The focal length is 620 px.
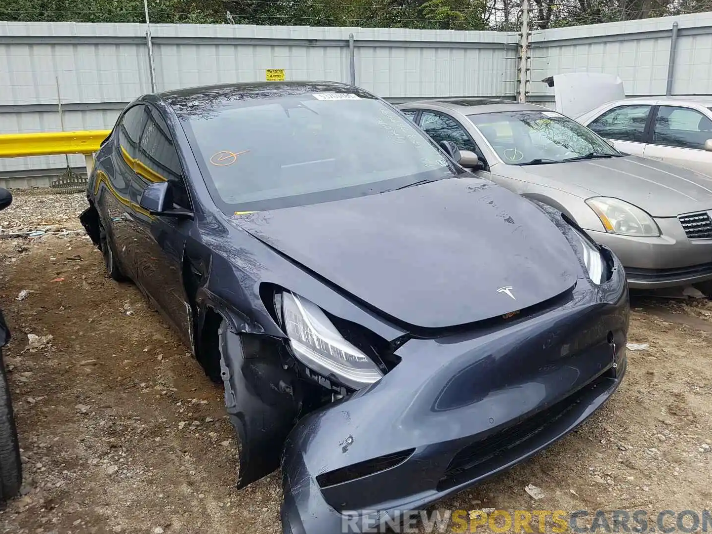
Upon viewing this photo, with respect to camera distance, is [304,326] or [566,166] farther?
[566,166]

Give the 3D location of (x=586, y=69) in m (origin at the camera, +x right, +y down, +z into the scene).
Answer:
(4.22, -3.61, 11.33)

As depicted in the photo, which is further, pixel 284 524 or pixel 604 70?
pixel 604 70

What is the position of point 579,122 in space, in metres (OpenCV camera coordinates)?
(2.47, -1.60, 6.87)

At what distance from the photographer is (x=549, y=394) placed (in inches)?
84.9

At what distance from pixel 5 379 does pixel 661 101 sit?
6563 millimetres

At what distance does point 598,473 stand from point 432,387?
1.02m

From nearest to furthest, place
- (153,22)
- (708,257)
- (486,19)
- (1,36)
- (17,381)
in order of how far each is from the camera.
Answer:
(17,381), (708,257), (1,36), (153,22), (486,19)

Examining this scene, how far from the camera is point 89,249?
6258 mm

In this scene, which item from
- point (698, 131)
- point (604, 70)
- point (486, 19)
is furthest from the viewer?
point (486, 19)

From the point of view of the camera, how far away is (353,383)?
6.73ft

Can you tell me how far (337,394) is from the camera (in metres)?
2.08

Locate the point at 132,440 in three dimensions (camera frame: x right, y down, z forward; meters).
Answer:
(-1.05, 0.82, 2.93)

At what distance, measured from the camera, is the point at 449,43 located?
11346 millimetres

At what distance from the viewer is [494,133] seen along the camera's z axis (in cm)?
536

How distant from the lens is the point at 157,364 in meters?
3.72

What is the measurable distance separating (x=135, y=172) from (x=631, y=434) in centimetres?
311

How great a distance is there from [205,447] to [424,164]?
1.86m

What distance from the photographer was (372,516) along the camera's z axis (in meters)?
1.95

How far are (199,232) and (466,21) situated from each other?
16.8m

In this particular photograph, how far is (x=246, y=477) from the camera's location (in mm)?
2199

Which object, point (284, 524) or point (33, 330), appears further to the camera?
point (33, 330)

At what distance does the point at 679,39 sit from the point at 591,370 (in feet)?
31.3
